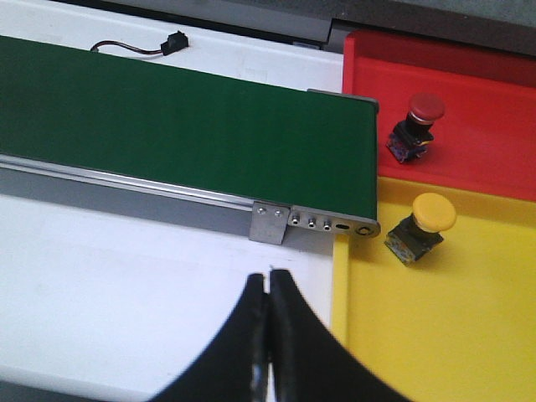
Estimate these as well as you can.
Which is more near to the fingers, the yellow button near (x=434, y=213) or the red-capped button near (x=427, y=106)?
The yellow button.
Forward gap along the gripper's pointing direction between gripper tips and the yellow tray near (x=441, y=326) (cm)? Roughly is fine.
22 cm.
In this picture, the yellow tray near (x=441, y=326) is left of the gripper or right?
Right.
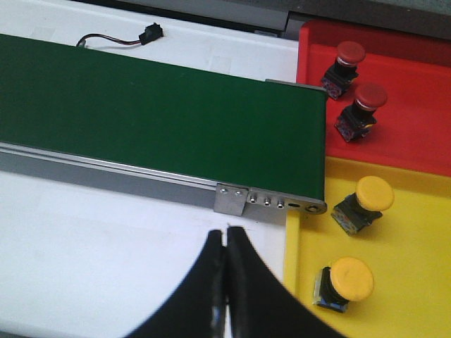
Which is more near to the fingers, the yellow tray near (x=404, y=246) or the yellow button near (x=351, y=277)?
The yellow button.
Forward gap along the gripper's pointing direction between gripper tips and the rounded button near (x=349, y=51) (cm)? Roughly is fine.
38 cm.
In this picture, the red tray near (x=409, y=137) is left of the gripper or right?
Right.
